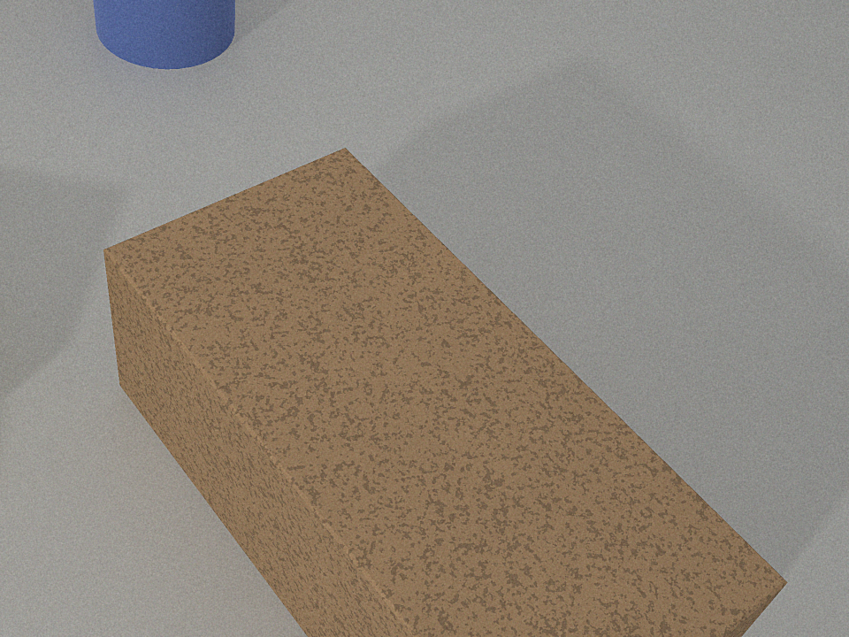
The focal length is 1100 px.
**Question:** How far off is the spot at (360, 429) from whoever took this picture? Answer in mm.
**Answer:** 286 mm

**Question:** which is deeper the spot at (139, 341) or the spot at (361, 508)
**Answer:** the spot at (139, 341)

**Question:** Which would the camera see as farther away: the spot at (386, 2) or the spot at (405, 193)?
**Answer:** the spot at (386, 2)

